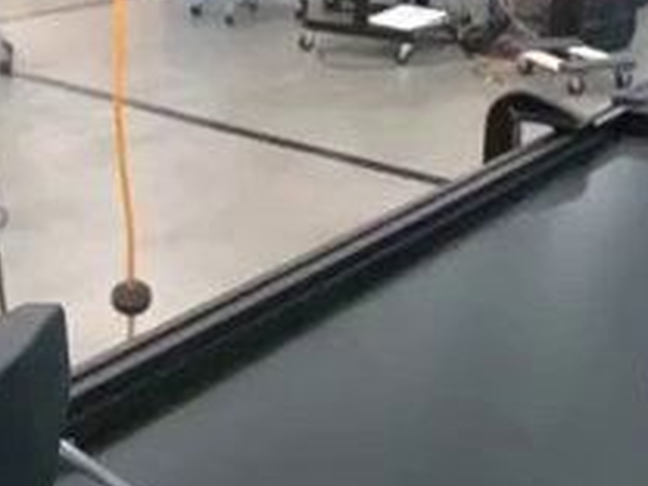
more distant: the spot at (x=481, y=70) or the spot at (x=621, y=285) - the spot at (x=481, y=70)
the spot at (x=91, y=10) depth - 14 feet
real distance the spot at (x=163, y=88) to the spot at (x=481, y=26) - 4 feet
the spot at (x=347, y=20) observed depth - 12 feet
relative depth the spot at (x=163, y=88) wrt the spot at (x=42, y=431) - 10 feet
